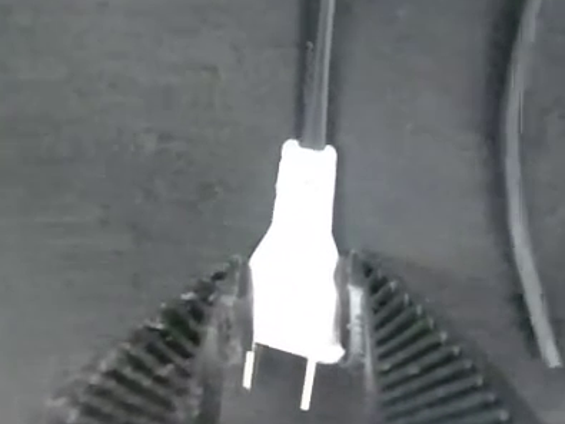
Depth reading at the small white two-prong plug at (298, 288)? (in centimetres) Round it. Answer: around 12 cm
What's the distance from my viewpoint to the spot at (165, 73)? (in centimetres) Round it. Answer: around 11 cm
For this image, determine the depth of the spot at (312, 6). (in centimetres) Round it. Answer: around 10 cm
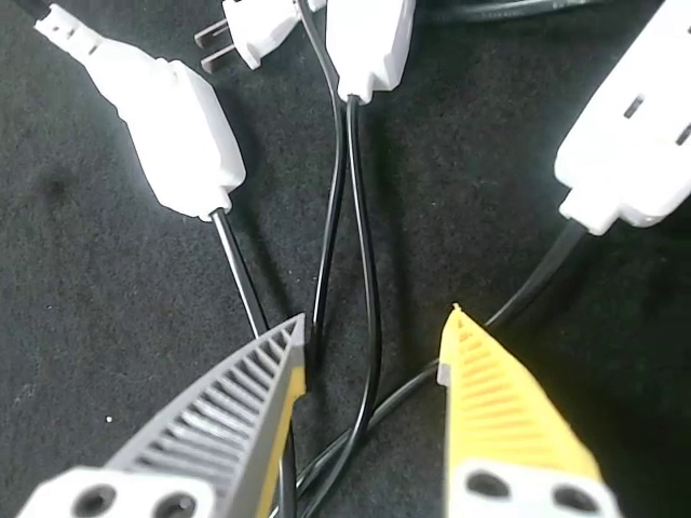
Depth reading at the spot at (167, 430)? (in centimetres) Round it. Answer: around 9 cm
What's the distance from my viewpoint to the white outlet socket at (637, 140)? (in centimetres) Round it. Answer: around 11 cm
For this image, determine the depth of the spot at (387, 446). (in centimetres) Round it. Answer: around 14 cm
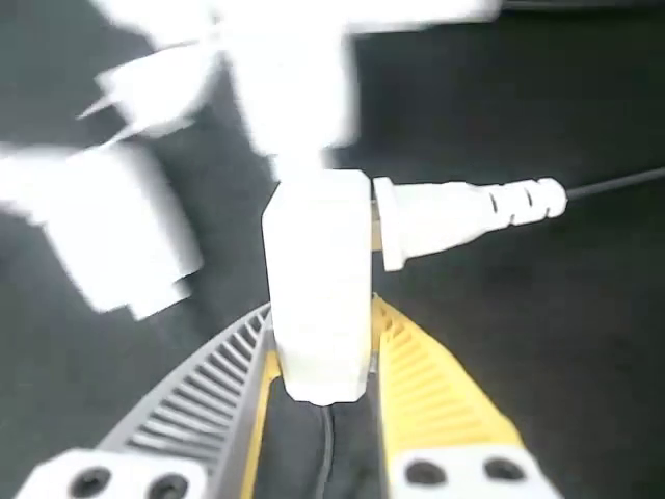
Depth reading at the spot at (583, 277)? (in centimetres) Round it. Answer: around 14 cm
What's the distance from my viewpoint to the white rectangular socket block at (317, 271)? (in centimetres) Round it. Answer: around 10 cm
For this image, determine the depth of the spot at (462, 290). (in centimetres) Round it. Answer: around 15 cm
